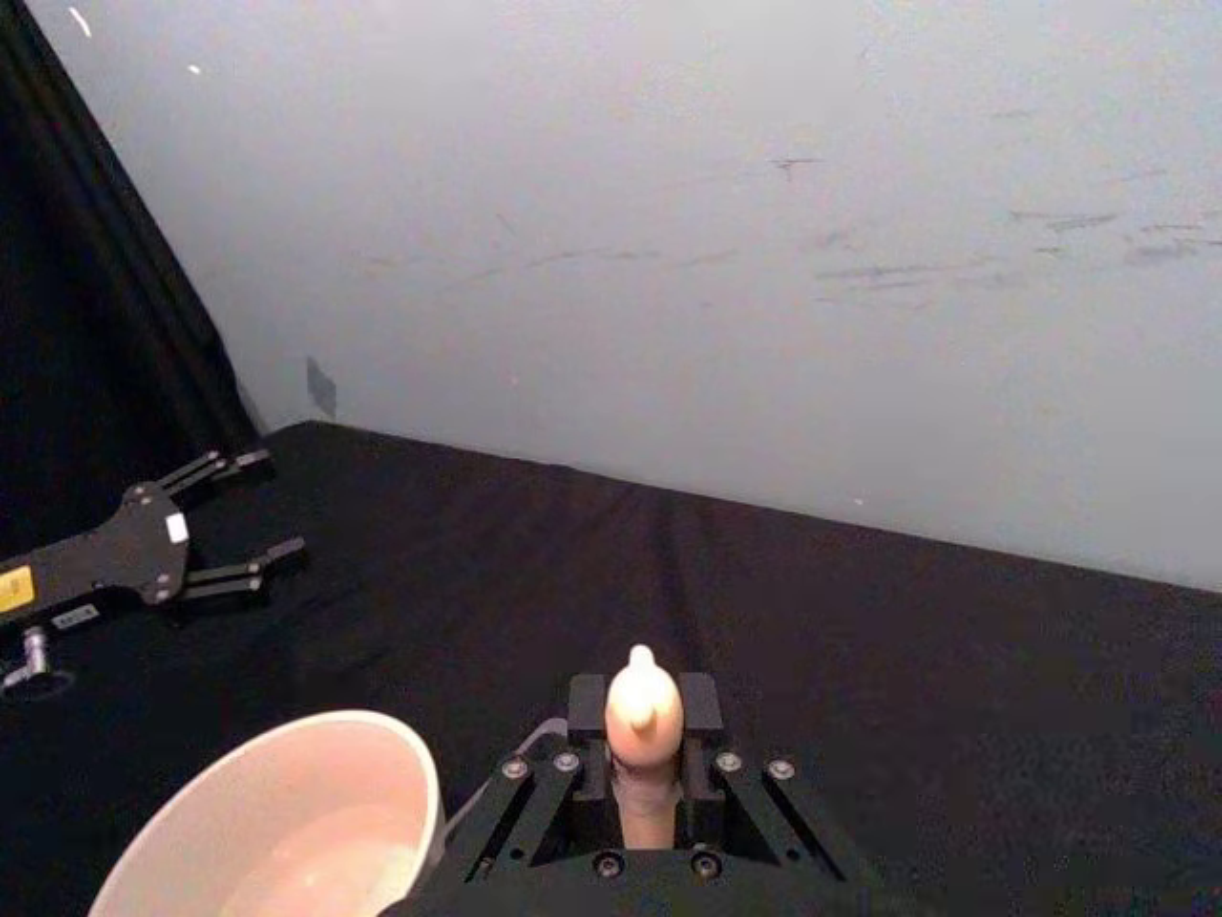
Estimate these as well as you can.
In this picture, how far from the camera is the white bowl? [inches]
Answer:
~13.1 in
